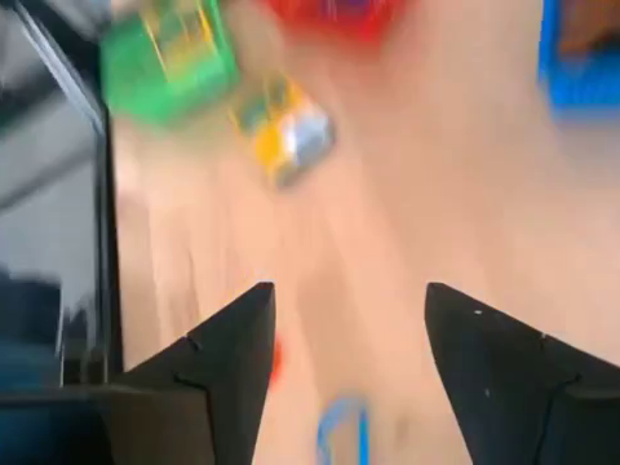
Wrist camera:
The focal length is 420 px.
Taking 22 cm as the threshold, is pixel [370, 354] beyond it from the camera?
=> yep
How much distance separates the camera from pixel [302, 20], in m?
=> 0.420 m, roughly.
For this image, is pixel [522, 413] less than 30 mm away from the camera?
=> nope
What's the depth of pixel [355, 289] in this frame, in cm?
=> About 32.9 cm.
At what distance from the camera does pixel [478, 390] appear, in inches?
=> Somewhere near 3.1 in.
